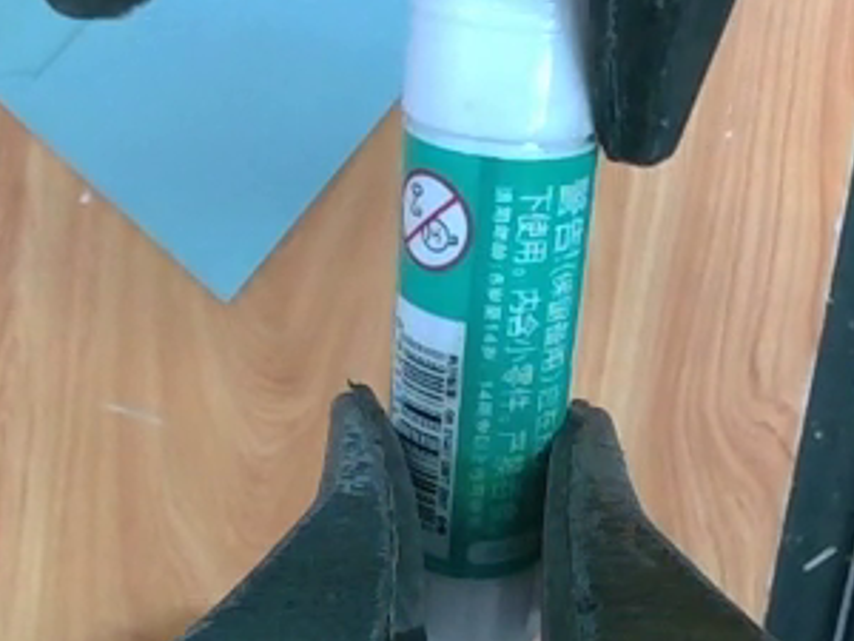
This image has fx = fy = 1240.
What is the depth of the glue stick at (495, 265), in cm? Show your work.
Real size ≈ 1.8 cm
Edges: (398, 262), (583, 269)
Size in the image = √((583 − 398)² + (269 − 262)²) = 185 px
Depth = focal length × real size / size in the image = 1240 × 1.8 / 185 = 12.1 cm
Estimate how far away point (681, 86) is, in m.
0.111
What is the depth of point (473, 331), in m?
0.119
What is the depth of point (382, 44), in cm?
38.1
